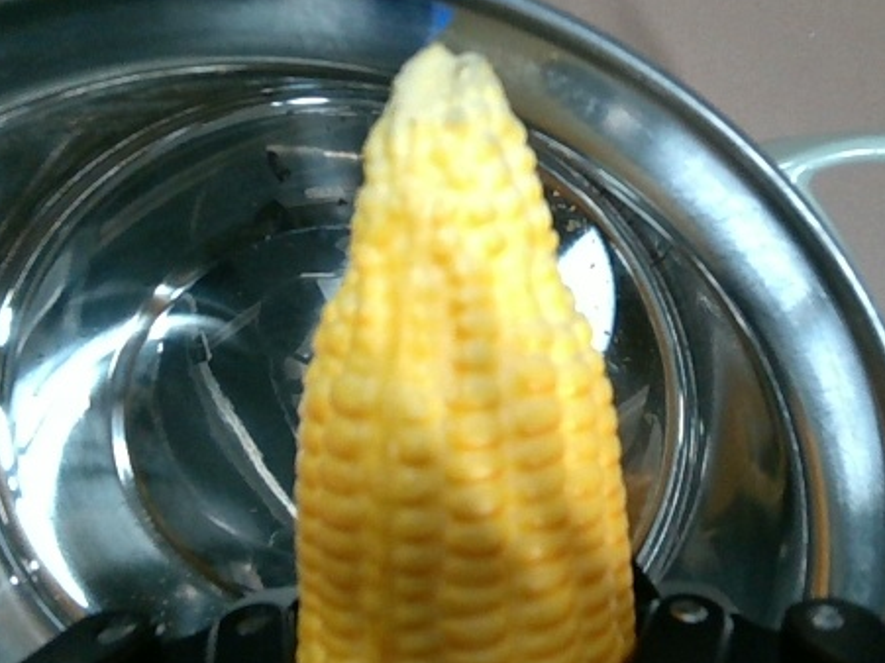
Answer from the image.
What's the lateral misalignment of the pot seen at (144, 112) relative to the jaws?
0.070 meters left or so.
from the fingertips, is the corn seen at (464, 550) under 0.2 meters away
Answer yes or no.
Yes
